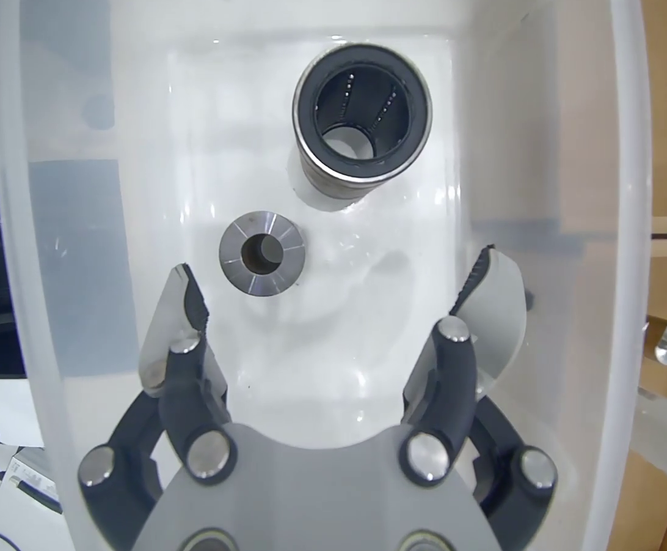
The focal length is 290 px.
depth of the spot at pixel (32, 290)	0.08 m
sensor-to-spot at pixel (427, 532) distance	0.05 m
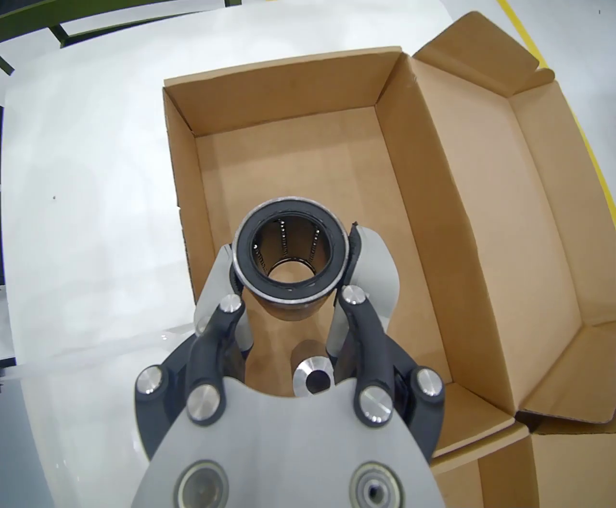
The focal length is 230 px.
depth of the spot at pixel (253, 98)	0.21 m
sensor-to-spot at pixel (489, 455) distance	0.19 m
